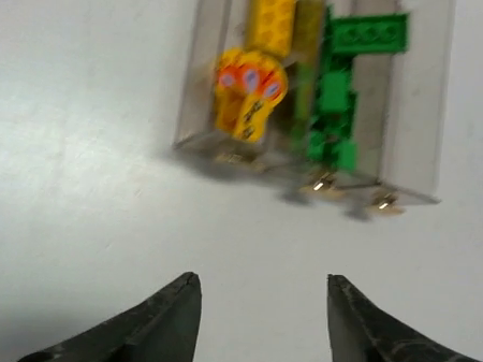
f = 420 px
**Question:** From the fingertips, how far forward (along the gripper axis) is the bright green plastic brick seen at 367,33?
**Answer:** 28.3 centimeters

**Question:** Is the gripper pointing at the bright green plastic brick seen at 367,33 tightly enough, meaning within 4.7 centimeters? True or false?
**Answer:** false

